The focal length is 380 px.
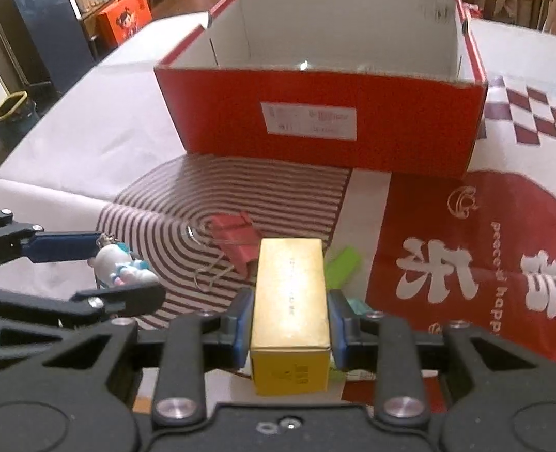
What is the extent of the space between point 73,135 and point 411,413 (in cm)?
51.5

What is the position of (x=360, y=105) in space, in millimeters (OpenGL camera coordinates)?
(62, 90, -275)

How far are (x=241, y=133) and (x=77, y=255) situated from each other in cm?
18.8

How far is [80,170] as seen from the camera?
400 millimetres

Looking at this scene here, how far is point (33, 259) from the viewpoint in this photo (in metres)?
0.187

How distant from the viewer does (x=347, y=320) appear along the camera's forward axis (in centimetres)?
10.5

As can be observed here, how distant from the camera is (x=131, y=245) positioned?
320 mm

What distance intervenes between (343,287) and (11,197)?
39.9cm

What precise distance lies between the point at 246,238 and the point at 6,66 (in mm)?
2375

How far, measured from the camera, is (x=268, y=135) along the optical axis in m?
0.332

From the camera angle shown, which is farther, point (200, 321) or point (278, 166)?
point (278, 166)

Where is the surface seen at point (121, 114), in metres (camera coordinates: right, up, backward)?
(-0.204, 0.141, -0.456)

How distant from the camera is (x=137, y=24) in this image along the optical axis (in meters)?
2.420

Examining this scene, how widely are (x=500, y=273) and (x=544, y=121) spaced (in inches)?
8.73

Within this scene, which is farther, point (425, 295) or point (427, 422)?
point (425, 295)

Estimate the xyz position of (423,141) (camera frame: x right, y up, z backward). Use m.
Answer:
(0.116, 0.067, -0.287)

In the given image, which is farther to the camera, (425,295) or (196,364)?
(425,295)

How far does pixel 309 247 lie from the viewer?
6.28 inches

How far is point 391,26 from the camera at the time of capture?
39.8cm

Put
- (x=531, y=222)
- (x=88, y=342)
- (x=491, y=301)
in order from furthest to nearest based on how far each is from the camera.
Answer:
(x=531, y=222) → (x=491, y=301) → (x=88, y=342)

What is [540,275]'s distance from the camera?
23.7cm

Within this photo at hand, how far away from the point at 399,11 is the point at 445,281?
12.50 inches

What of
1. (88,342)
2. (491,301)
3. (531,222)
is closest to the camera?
(88,342)
